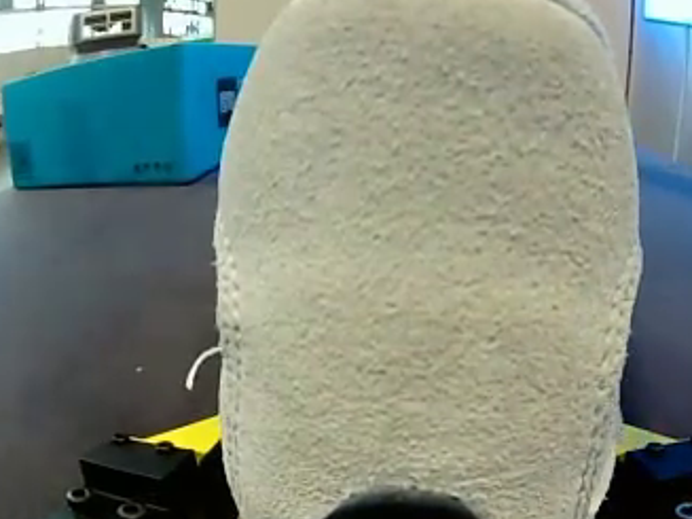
The difference in camera distance, pixel column 56, row 79 minus pixel column 191, row 339, is 20.5 centimeters.
Seen from the camera, pixel column 652, row 238 lies at a depth of 28.1 centimeters.
The segment joining pixel column 191, row 339 and pixel column 77, row 18 has a length of 386.9 centimeters.
As the crow flies, pixel column 652, row 238 to pixel column 183, row 208 is 38.0 centimeters.
Taking depth into account, pixel column 231, row 371 and pixel column 686, row 176 are 62.3 centimeters apart.
Taking pixel column 183, row 208 as the reference, pixel column 686, row 176 is farther away by 9.8 centimeters.
The camera is separated from pixel column 231, row 371 by 6.6 centimeters.
